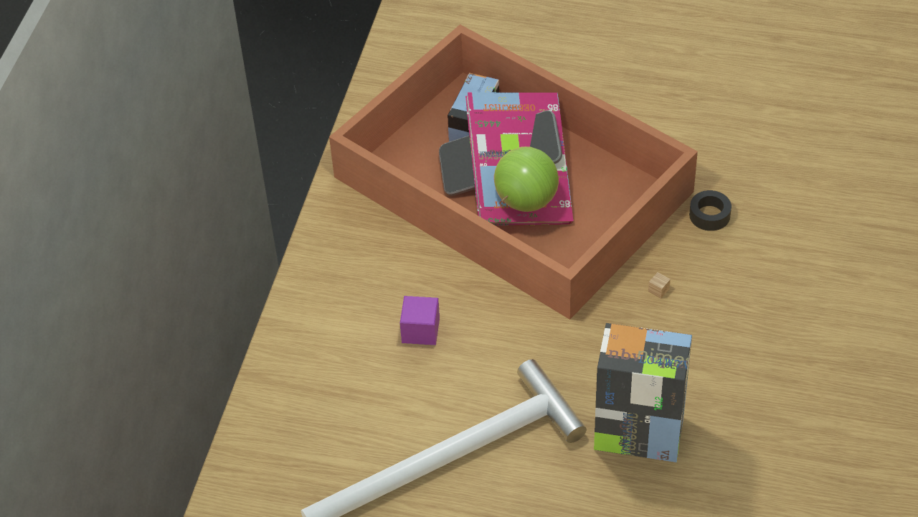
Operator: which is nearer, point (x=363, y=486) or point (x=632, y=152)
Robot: point (x=363, y=486)
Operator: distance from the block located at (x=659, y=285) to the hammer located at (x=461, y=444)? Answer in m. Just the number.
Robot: 0.33
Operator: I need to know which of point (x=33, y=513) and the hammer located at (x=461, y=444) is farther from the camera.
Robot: point (x=33, y=513)
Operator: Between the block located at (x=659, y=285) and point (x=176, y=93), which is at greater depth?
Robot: point (x=176, y=93)
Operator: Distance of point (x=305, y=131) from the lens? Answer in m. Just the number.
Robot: 3.71
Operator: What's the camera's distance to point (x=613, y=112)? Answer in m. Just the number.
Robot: 2.30
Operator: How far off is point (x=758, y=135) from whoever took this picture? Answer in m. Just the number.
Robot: 2.37
